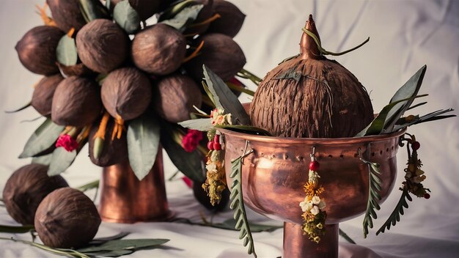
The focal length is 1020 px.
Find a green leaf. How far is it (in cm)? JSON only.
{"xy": [124, 245], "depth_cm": 132.2}
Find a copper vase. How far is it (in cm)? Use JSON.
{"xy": [133, 194], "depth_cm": 144.7}
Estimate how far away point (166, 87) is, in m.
1.36
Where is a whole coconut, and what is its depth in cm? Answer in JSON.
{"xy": [311, 97], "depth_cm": 112.5}
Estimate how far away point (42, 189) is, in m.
1.39
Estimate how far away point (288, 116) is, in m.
1.13
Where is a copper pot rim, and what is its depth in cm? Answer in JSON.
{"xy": [312, 140], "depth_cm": 108.1}
